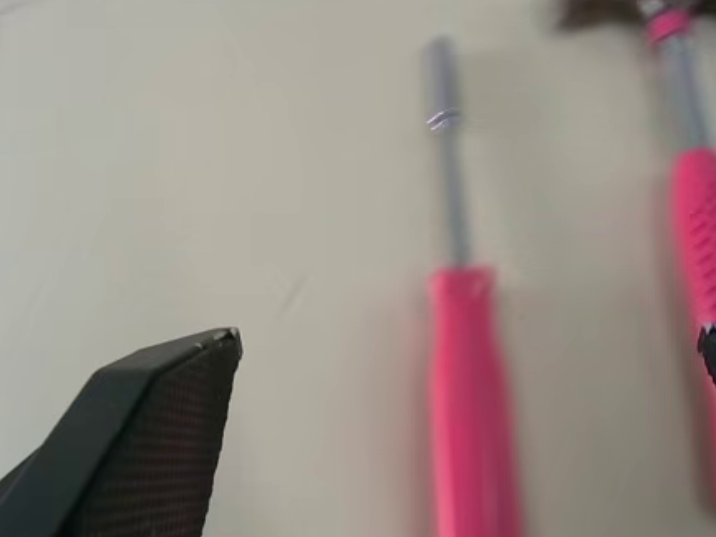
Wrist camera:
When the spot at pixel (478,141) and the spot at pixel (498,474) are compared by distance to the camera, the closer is the spot at pixel (498,474).
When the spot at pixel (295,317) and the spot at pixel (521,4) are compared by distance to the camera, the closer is the spot at pixel (295,317).
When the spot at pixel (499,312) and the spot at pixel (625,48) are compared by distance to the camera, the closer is the spot at pixel (499,312).
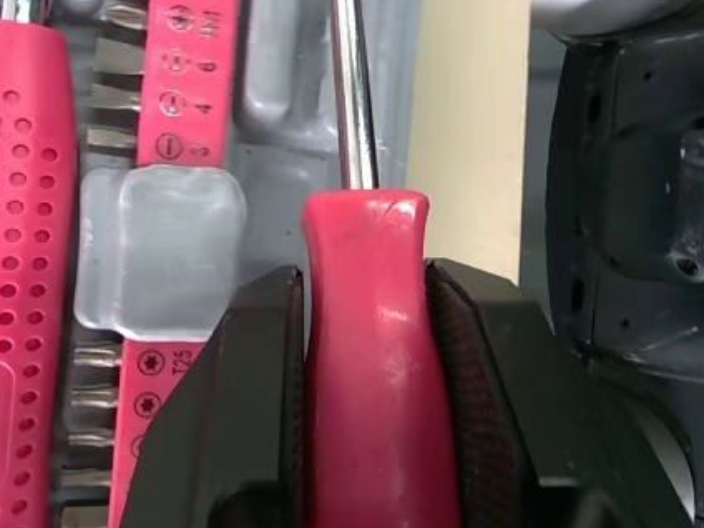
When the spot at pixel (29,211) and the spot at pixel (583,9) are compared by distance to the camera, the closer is the spot at pixel (29,211).
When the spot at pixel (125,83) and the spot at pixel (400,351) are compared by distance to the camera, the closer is the spot at pixel (400,351).
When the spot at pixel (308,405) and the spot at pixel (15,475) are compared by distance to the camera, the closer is the spot at pixel (308,405).
